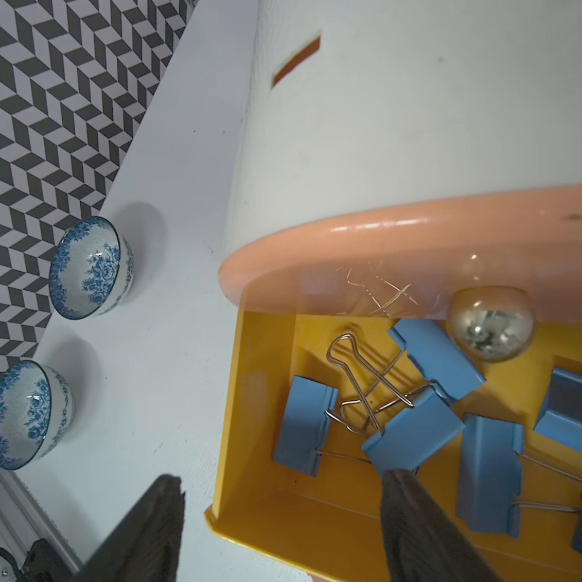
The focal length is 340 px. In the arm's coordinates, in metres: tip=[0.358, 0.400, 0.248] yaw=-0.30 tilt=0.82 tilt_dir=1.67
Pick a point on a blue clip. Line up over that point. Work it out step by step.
Blue clip: at (312, 398)
Going straight down, the gripper lands at: (347, 432)
Offset right in the picture ≈ -0.020 m
Offset up in the picture ≈ 0.019 m
Picture right, in the arm's axes = (cos(yaw), sin(yaw)) = (cos(-0.30), sin(-0.30)) = (0.955, -0.296)
Picture up, in the arm's axes = (-sin(yaw), cos(yaw)) = (0.296, 0.955)
Move = offset right × picture right + offset up × picture up = -0.020 × (0.955, -0.296) + 0.019 × (0.296, 0.955) = (-0.013, 0.024) m
Target = tip + move = (0.358, 0.400) + (-0.013, 0.024) = (0.345, 0.424) m
Distance to move = √((-0.013)² + 0.024²) = 0.027 m
Lined up before moving (within 0.02 m)? 0.027 ≥ 0.02, so no
